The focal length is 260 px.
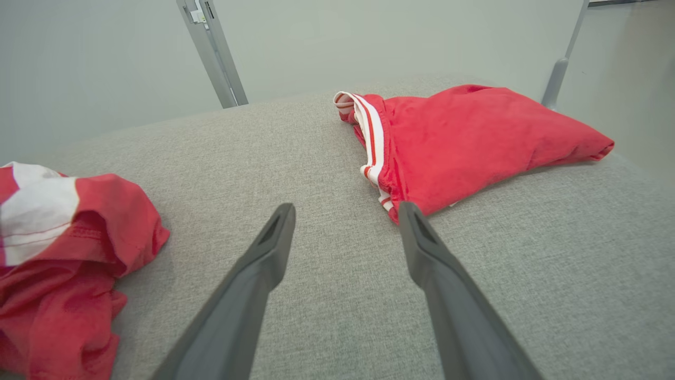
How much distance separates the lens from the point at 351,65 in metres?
0.718

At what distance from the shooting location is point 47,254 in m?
0.131

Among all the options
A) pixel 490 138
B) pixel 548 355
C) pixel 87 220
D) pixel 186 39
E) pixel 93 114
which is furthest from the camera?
pixel 93 114

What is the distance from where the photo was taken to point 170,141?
1.113ft

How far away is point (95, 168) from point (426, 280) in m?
0.401

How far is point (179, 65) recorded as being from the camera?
650mm

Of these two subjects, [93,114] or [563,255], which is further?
[93,114]

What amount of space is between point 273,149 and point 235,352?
0.819 ft

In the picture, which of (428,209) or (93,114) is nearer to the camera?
(428,209)

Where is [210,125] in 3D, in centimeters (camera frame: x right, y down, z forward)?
(-17.7, -8.8, 36.5)

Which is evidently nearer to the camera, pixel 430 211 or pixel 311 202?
pixel 430 211

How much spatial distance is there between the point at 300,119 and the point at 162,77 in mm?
552

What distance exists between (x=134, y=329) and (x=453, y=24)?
861mm

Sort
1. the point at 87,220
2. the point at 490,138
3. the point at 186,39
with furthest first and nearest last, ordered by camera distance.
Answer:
the point at 186,39 → the point at 490,138 → the point at 87,220

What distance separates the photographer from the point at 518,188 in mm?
209

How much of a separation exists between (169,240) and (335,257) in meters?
0.135

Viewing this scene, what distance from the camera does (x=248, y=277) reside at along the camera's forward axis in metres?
0.071

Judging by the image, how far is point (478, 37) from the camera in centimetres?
70.8

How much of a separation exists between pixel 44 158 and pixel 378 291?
527 millimetres

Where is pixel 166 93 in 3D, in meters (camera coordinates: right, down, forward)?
(-0.454, -0.254, 0.687)

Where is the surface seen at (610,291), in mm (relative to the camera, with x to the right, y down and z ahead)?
(165, 62, 148)

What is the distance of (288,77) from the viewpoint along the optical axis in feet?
2.365

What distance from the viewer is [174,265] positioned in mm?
189
